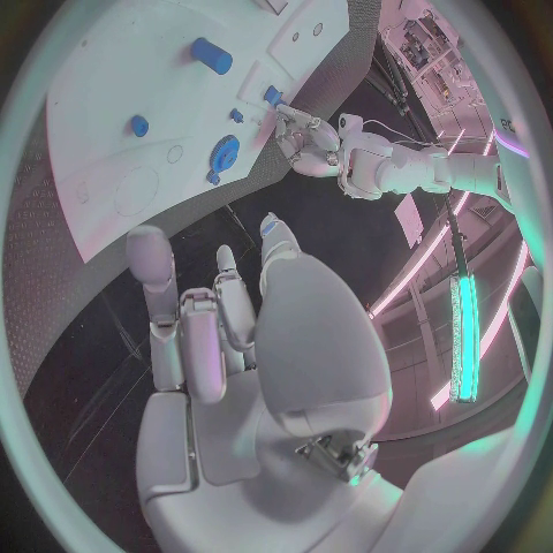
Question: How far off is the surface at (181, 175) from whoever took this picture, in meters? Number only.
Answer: 0.201

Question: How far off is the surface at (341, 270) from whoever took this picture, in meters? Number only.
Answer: 1.086

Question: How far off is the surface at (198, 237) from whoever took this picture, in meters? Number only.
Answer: 0.871

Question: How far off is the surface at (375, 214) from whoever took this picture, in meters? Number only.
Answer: 0.951

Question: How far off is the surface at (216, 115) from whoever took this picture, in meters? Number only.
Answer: 0.165

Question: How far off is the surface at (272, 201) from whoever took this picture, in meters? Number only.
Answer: 1.073

